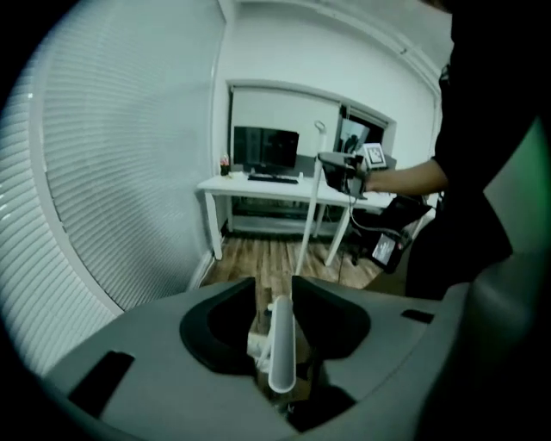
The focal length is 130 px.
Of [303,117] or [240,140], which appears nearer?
[240,140]

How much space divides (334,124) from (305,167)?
709mm

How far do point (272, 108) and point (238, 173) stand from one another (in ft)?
2.776

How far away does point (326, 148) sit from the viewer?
1429mm

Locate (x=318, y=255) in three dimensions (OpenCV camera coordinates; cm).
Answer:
(52.8, 44.3, 143.1)

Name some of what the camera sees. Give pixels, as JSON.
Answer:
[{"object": "dustpan handle", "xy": [281, 344]}]

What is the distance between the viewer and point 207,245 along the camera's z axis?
117.4cm

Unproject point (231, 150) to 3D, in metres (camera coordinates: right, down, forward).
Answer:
(-0.521, -0.827, 1.445)

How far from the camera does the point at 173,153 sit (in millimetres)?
582

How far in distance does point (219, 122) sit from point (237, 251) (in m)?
1.352

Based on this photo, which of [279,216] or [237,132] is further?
[279,216]

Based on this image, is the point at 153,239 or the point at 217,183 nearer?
the point at 153,239

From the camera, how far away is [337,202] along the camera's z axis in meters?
0.926

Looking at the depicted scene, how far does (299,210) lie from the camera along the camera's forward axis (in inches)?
87.73

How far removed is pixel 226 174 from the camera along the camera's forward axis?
112.5 centimetres

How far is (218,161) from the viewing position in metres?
1.191

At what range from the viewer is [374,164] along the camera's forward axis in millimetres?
287

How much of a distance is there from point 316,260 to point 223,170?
132.6 cm
